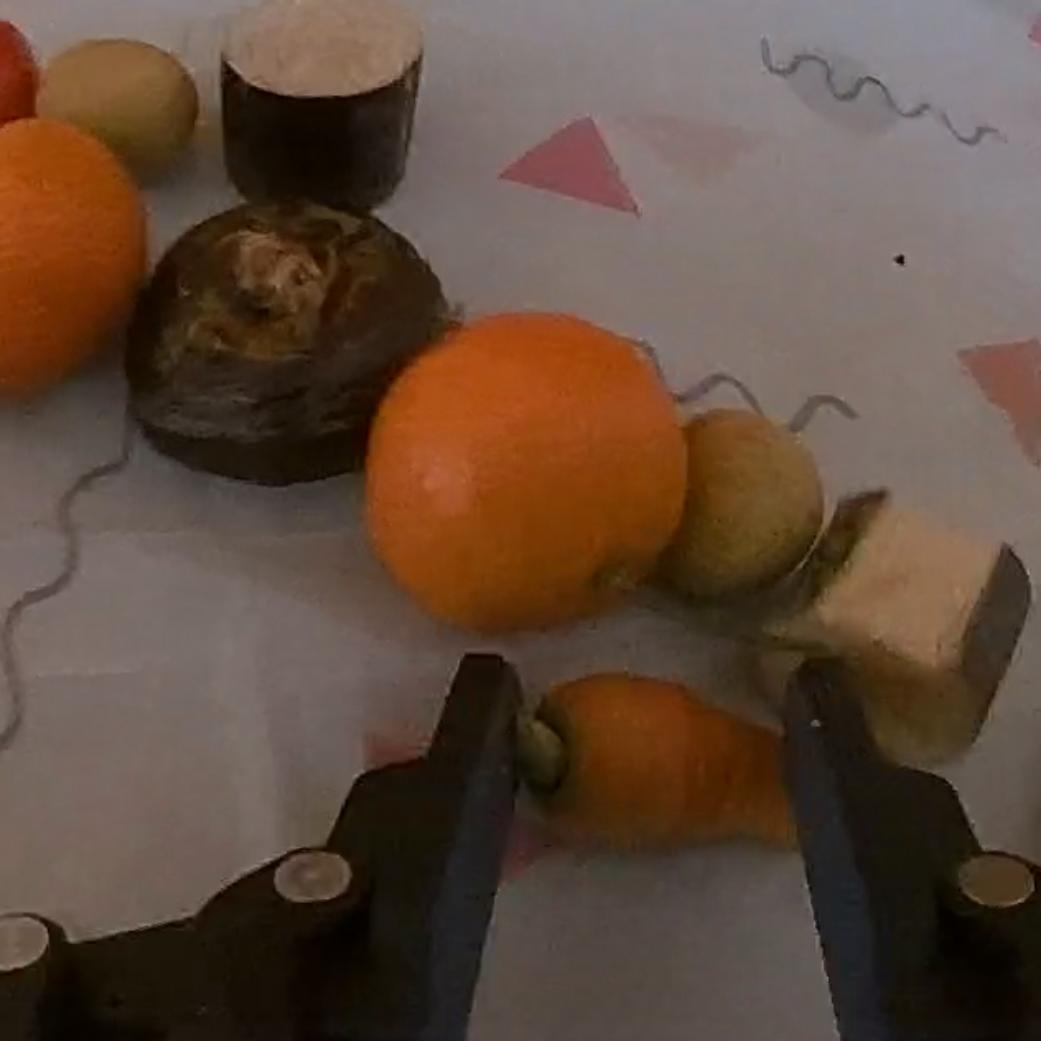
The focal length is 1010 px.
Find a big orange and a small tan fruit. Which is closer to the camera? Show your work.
Big orange: pixel (524, 466), depth ≈ 11.2 cm
Small tan fruit: pixel (745, 501), depth ≈ 13.2 cm
Compare the depths: 11.2 < 13.2
Answer: big orange
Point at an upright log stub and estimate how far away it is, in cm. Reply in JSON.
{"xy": [322, 99], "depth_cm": 14.6}
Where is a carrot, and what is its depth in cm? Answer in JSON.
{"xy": [656, 763], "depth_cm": 11.3}
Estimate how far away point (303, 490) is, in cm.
13.4
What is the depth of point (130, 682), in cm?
11.1
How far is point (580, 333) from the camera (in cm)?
12.1
